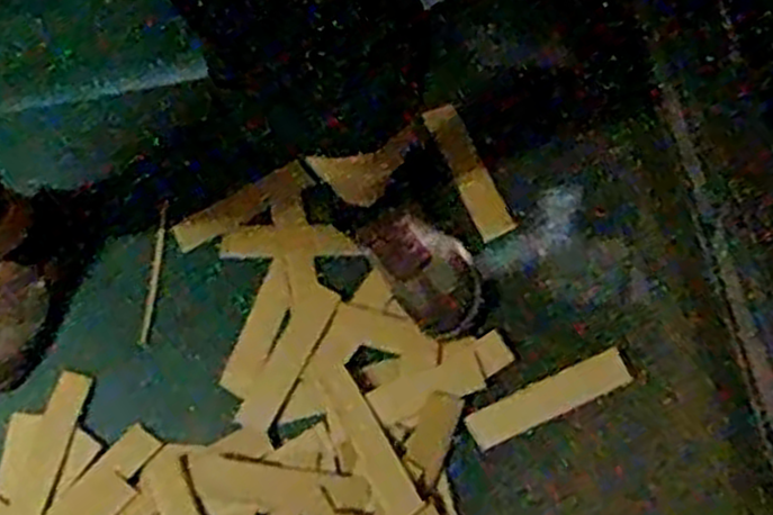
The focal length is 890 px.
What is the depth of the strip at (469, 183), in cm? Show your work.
Endpoints: (434, 108), (503, 238)
True size ≈ 17.2 cm
Size in the image = √((503 − 434)² + (238 − 108)²) = 147 px
Distance from the camera = focal length × true size ÷ size in the image = 890 × 17.2 ÷ 147 = 104.1 cm
